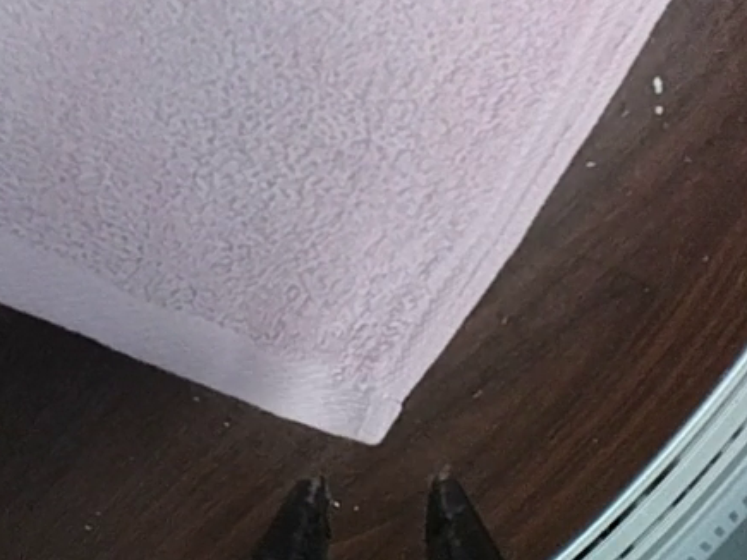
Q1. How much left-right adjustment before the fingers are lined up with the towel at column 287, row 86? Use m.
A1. left by 0.019

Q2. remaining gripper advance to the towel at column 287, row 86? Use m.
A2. 0.055

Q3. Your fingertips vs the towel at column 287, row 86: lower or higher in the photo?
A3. lower

